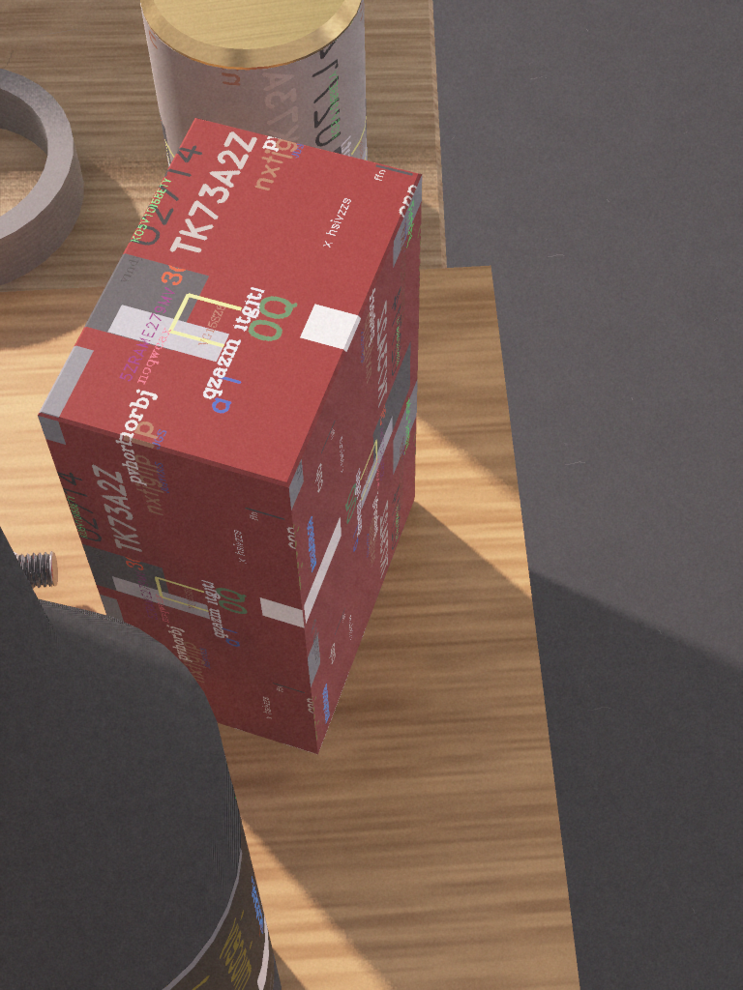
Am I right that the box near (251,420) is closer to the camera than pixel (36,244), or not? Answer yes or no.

Yes

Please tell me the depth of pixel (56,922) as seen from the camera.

280 mm

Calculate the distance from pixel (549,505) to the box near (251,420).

1198 mm

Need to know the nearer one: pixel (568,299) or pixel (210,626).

Pixel (210,626)

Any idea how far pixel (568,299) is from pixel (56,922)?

1451 mm

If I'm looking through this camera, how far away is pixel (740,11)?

1891 mm

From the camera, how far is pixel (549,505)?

1553 mm

